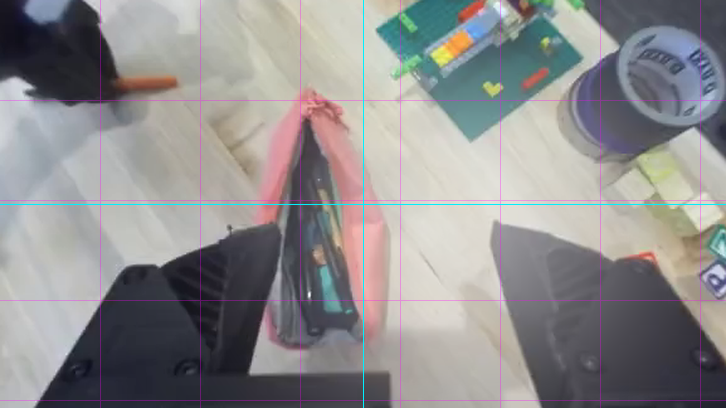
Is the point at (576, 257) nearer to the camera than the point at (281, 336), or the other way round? the point at (576, 257)
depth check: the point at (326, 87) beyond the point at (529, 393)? yes
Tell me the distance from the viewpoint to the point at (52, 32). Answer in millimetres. 326 millimeters
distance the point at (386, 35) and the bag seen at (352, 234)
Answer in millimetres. 242 millimeters
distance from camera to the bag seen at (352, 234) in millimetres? 363 millimeters
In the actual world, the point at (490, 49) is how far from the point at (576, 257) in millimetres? 387 millimeters
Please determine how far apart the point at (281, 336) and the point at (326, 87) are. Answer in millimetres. 258 millimeters
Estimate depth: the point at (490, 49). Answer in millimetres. 482 millimeters
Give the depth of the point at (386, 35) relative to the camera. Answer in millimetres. 489 millimeters
